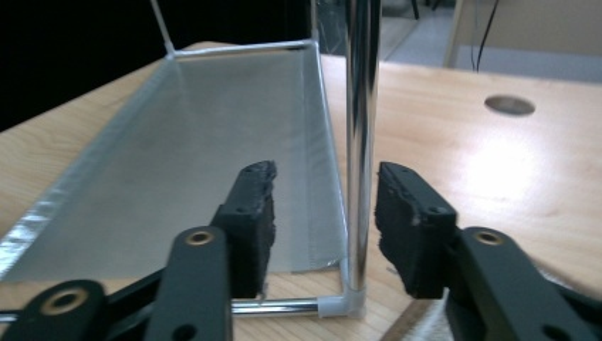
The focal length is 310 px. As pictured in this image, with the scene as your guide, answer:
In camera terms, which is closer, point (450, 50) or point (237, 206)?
point (237, 206)

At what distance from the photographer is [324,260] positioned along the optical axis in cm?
21.0

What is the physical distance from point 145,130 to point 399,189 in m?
0.362

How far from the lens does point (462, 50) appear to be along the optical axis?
4.520ft

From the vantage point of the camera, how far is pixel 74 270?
0.725ft

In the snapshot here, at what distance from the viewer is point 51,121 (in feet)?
1.323

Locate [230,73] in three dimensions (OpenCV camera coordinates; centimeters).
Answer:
(-10.9, -15.2, 48.3)

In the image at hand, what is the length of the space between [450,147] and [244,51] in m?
0.403

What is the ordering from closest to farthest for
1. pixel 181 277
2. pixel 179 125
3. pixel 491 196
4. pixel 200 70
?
pixel 181 277 < pixel 491 196 < pixel 179 125 < pixel 200 70

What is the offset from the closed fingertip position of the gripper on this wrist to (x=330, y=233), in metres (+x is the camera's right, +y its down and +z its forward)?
(0.013, 0.040, 0.115)

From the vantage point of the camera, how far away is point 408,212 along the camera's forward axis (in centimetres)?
7.4

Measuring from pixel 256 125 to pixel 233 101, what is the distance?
76mm

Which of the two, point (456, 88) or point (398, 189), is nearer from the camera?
point (398, 189)

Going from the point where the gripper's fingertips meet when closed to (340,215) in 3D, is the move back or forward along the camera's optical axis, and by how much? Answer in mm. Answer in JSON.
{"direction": "forward", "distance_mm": 128}

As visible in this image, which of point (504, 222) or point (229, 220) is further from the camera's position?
point (504, 222)

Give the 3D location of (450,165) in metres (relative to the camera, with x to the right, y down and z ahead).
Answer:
(0.135, -0.004, 0.276)

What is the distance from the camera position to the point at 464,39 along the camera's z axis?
4.408 feet

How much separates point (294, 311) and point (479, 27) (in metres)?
1.505

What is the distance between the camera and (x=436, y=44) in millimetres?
2296

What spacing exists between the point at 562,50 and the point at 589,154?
128.8 centimetres

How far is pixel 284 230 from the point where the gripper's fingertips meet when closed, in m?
0.128

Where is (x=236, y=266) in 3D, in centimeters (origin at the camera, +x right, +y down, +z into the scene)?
(-1.5, 2.3, 7.3)

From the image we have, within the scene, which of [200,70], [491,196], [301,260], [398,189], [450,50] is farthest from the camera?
[450,50]

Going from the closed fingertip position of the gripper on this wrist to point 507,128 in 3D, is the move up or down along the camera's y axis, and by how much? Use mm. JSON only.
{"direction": "up", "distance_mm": 49}

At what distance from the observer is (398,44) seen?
2.371 metres

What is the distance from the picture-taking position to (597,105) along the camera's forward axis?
0.330 metres

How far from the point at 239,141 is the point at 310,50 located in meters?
0.277
